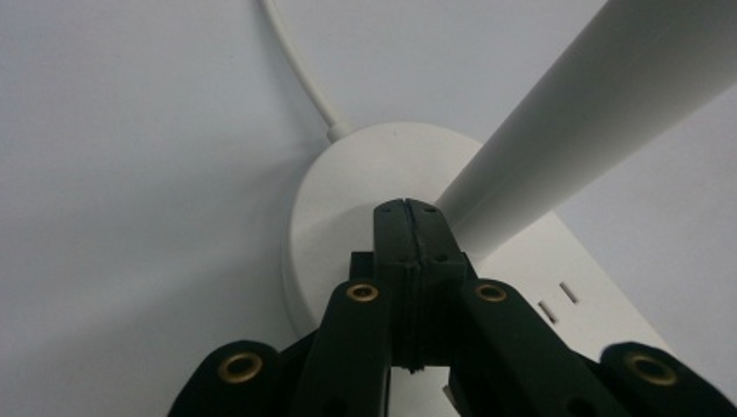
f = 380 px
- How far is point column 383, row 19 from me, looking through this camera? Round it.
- 0.22m
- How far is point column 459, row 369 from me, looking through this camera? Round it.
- 0.07m
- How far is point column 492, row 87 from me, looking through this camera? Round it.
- 0.22m
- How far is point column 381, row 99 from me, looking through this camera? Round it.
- 0.19m
